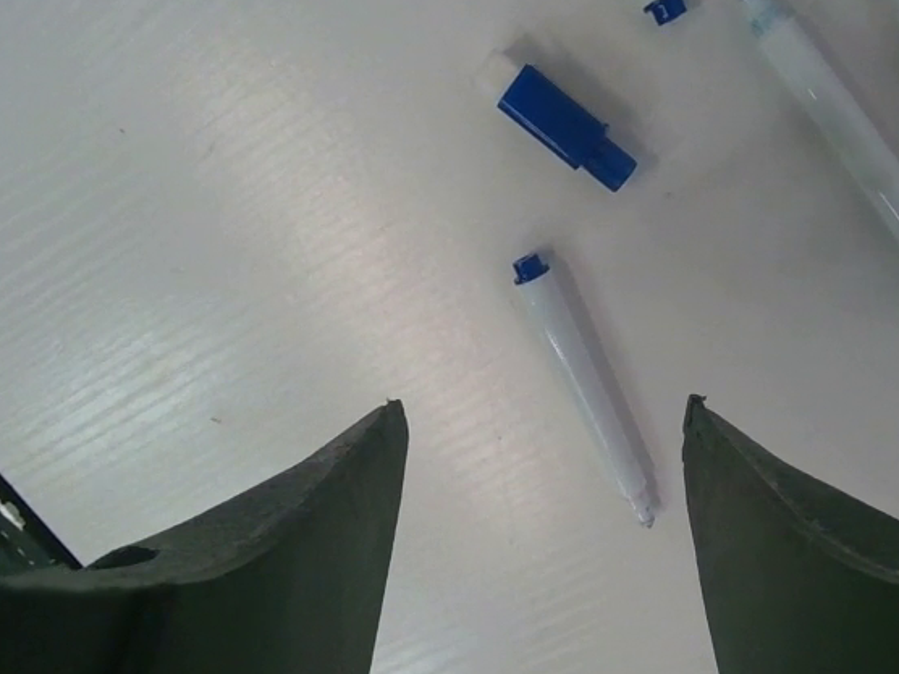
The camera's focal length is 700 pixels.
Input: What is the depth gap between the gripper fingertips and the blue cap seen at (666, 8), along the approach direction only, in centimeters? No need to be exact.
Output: About 7 cm.
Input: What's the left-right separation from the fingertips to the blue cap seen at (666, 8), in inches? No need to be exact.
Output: Right by 1 in.
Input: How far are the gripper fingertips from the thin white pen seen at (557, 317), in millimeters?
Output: About 39 mm.
